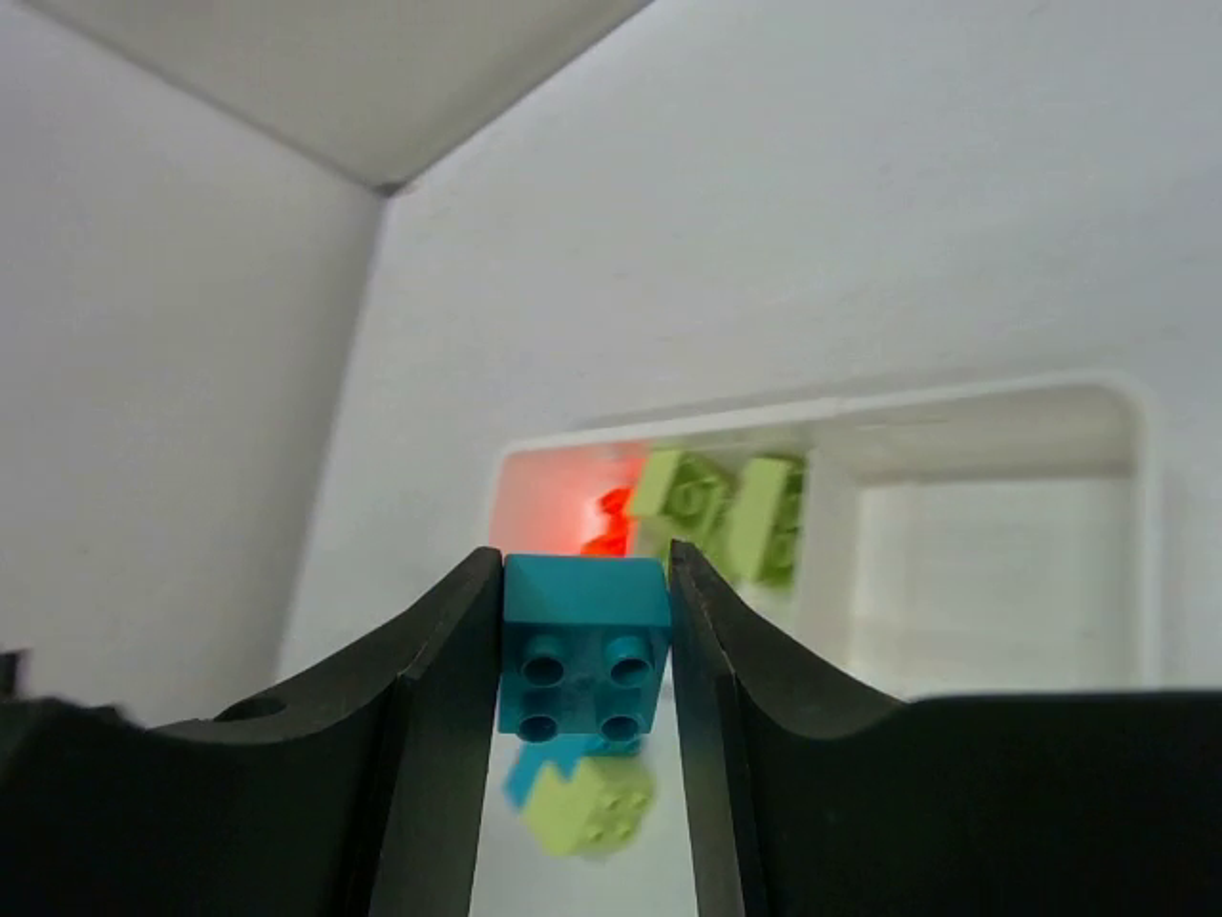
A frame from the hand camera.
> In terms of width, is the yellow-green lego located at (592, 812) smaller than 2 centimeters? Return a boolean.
False
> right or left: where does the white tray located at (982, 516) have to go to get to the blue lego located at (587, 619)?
Left.
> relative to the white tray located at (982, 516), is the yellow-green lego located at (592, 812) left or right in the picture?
Left.
